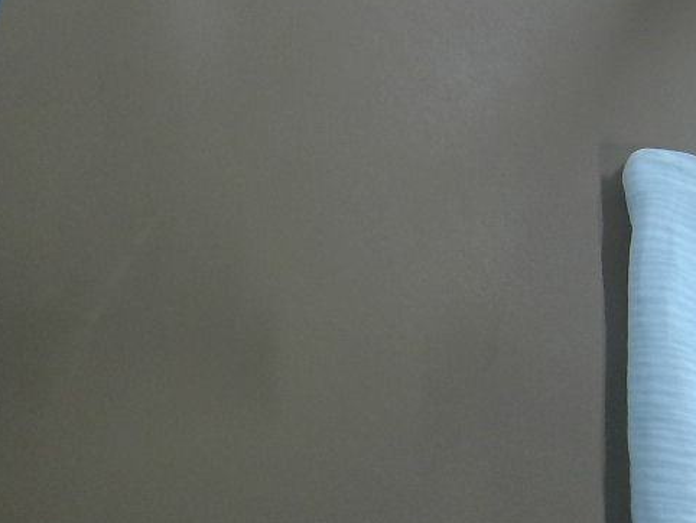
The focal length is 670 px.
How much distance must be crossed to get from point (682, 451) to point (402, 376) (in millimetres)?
126

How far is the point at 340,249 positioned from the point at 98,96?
11.5cm

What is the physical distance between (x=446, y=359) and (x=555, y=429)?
5.4 centimetres

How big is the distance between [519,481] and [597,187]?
14.5cm

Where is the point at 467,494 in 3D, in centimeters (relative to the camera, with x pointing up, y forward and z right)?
(-9.0, 26.0, 4.6)

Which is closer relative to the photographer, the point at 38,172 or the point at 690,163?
the point at 38,172

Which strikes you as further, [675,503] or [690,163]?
[690,163]

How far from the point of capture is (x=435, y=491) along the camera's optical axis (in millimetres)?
258

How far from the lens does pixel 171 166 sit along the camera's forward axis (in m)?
0.269

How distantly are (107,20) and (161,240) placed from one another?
0.326 feet

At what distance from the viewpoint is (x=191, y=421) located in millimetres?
244

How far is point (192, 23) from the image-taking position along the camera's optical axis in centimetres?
29.1

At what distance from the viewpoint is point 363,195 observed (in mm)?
288

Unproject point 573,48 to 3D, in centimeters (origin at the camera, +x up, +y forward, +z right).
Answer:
(11.1, 34.5, 11.8)

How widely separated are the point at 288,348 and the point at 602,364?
5.48 inches

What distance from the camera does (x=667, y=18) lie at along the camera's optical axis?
369 millimetres

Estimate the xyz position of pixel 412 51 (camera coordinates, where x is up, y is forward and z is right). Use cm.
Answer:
(10.0, 31.7, 3.1)

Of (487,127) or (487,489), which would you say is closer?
(487,489)

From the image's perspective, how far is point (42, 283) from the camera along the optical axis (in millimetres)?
244

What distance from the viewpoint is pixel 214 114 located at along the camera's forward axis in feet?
0.922

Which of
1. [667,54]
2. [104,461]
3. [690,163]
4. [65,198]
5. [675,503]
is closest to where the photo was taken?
[104,461]

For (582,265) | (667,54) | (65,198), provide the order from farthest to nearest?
(667,54) → (582,265) → (65,198)

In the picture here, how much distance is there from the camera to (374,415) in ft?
0.855
